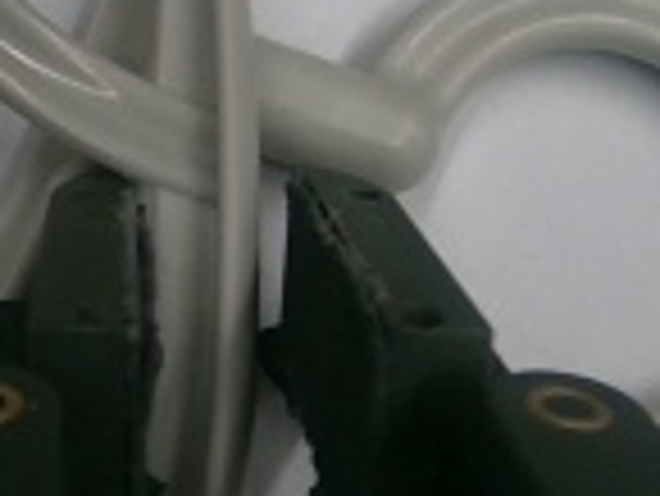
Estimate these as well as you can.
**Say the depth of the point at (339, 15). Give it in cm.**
13.0

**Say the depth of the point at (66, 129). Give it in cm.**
8.8

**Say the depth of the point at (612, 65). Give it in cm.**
13.5

